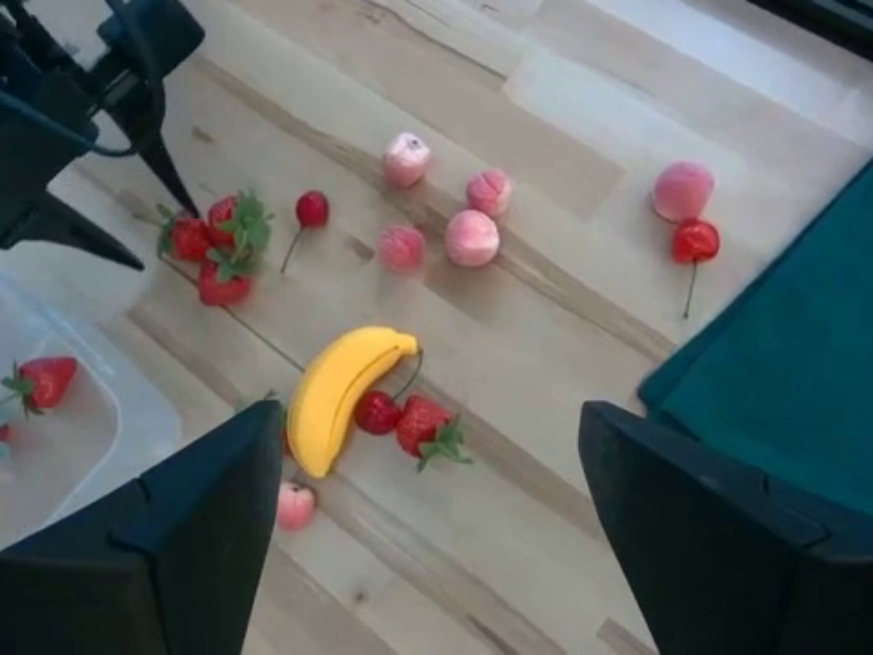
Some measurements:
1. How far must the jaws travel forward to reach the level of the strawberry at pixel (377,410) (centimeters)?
~20 centimeters.
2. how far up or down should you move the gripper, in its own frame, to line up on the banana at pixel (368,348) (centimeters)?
Shift 7 centimeters down.
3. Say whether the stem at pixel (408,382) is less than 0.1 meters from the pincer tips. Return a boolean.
False
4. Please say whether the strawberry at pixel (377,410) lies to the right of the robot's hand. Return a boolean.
False
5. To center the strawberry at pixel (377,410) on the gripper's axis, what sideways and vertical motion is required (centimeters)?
It's 2 centimeters left and 11 centimeters down.
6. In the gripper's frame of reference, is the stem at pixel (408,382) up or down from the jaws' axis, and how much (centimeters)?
Go 10 centimeters down.
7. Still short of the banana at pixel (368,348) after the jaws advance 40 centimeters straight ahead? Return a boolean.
False
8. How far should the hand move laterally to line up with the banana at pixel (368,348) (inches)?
1 inch to the left.
